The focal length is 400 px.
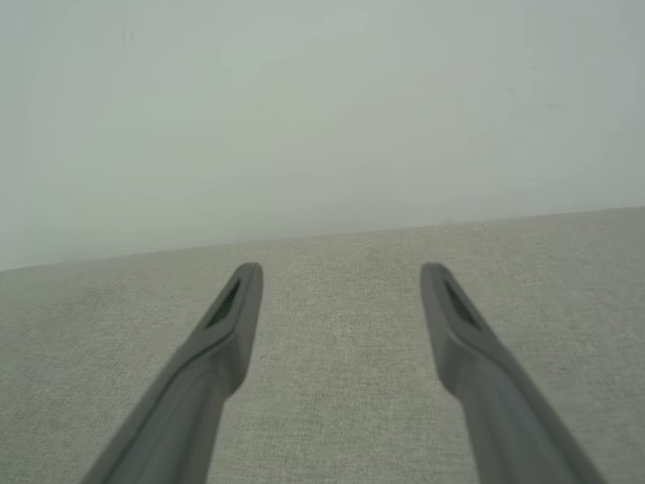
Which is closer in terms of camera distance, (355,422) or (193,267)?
(355,422)

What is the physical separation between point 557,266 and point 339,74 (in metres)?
0.364

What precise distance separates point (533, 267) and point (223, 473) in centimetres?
28.3

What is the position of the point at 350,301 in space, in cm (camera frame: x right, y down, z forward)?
(2.4, 5.0, 33.2)

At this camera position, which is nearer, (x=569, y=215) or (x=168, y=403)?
(x=168, y=403)

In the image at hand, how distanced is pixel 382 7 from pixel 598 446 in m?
0.496

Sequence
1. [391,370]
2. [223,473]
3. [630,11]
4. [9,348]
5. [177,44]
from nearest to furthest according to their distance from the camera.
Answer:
[223,473] → [391,370] → [9,348] → [630,11] → [177,44]

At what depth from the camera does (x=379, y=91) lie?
53.3 cm

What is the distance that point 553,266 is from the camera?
32.8 cm

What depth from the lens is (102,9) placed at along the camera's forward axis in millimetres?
538

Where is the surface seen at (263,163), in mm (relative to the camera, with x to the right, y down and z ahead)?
(-89, -121, 610)

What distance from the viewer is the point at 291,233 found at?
2.178 feet

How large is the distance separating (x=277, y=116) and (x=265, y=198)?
131 millimetres

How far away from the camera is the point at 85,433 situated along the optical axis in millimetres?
267

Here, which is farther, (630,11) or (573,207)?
(573,207)

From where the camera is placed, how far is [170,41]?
0.545 metres

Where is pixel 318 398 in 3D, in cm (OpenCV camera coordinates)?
(-0.3, 10.1, 25.2)

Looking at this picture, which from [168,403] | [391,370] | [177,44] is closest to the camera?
[168,403]

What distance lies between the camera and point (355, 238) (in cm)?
44.5

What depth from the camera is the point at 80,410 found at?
0.937ft

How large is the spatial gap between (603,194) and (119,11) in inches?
28.37

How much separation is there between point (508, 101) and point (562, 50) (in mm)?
81

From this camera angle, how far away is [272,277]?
1.286 ft
